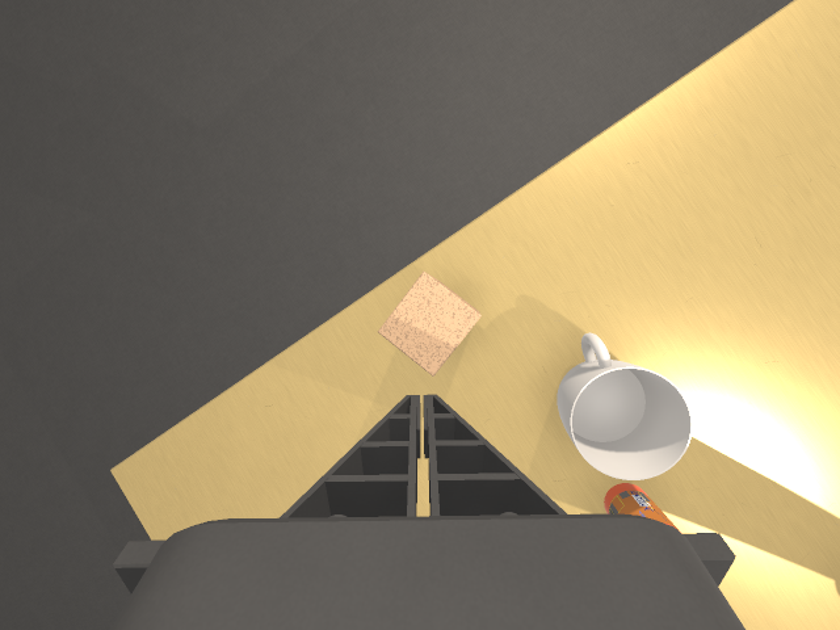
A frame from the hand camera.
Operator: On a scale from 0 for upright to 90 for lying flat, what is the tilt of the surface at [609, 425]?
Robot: Approximately 90 degrees
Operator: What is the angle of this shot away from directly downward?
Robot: Approximately 8 degrees
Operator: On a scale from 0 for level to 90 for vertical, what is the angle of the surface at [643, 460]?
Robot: Approximately 88 degrees
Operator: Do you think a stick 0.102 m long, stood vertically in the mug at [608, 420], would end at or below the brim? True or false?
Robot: False
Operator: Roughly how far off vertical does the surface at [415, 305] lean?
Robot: Approximately 90 degrees
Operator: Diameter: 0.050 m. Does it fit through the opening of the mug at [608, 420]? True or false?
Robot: True
